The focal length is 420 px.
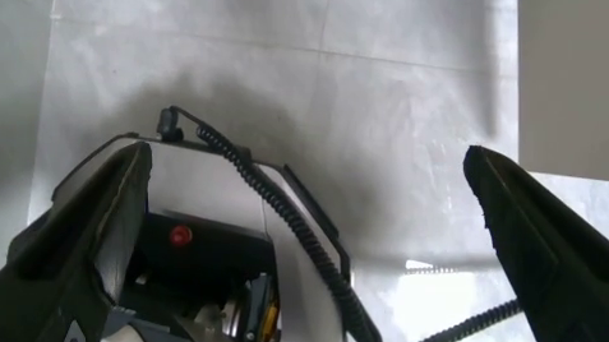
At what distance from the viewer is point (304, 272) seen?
1.748 feet

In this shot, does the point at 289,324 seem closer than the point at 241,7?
Yes

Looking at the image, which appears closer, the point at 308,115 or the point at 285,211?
the point at 285,211

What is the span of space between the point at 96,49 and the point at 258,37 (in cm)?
33.5

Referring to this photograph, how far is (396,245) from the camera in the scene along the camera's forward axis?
0.765 metres

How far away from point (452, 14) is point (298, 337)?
0.579m

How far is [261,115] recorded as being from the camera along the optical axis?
780 millimetres

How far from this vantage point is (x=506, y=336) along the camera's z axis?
2.461 feet

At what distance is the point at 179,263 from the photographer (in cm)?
55.8

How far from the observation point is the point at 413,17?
0.740 meters

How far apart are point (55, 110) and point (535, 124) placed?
860mm

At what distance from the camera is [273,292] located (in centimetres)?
55.0

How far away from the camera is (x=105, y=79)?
82.0cm

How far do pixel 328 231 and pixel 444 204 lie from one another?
0.292 metres

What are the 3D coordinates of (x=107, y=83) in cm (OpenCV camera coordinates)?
(-39.4, -17.6, 81.9)

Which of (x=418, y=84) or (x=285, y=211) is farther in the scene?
(x=418, y=84)

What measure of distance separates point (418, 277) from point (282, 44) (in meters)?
0.487

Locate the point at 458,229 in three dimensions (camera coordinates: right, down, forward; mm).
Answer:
(267, 100, 750)

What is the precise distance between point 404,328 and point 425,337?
0.040 metres

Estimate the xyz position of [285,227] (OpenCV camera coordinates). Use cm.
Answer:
(-2.5, 7.1, 53.3)

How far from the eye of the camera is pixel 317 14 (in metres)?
0.760
